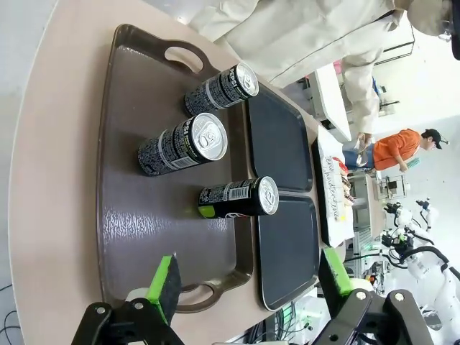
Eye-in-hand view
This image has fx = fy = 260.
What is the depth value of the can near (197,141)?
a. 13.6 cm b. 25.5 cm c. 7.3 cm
b. 25.5 cm

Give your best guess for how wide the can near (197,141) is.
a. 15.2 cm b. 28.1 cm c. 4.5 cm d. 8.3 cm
c. 4.5 cm

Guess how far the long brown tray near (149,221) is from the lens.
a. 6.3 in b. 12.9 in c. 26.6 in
b. 12.9 in

